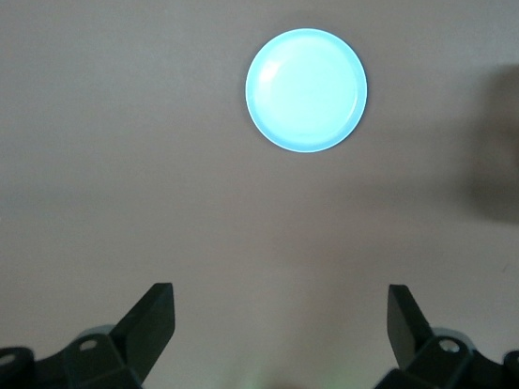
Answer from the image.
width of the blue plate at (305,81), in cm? About 18.5 cm.
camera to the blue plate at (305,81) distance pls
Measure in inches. Close to 22.2 in.
